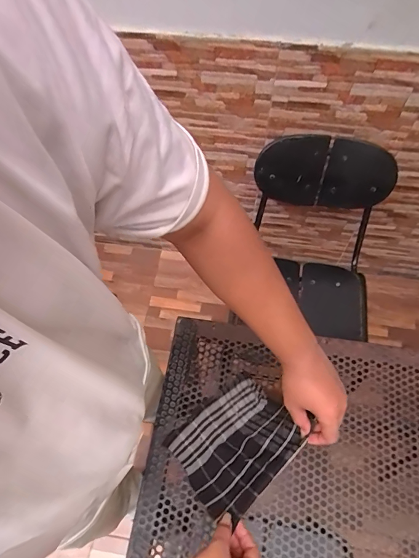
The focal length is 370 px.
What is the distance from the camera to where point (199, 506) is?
0.579m

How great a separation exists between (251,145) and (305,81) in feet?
0.760

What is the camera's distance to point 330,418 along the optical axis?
464 mm

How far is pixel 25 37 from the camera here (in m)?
0.205

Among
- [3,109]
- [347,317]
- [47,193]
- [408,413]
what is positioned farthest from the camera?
[347,317]

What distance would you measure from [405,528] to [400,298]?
1.138m

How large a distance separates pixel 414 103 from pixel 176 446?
3.449 feet

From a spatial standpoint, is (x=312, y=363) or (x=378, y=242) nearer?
(x=312, y=363)

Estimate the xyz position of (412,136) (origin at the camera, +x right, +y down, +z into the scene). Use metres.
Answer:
(0.572, -0.389, 1.124)

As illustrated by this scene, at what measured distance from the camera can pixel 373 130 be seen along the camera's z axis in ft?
3.676

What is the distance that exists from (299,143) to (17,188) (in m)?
0.990

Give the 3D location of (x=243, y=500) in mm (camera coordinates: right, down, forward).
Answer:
(50, 326, 498)

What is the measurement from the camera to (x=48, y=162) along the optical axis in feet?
0.755

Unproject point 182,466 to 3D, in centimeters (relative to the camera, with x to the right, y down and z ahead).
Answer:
(-4.7, 33.3, 60.7)

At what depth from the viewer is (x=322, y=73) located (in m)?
1.033

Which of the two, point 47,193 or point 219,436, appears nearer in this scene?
point 47,193

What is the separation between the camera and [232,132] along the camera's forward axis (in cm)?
121.1

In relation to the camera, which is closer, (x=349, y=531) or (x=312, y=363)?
(x=312, y=363)

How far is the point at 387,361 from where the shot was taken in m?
0.716

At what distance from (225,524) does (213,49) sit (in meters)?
1.064

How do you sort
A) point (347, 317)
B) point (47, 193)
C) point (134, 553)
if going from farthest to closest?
point (347, 317) > point (134, 553) > point (47, 193)

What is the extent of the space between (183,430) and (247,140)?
920mm

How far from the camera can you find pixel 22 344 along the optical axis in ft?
0.769
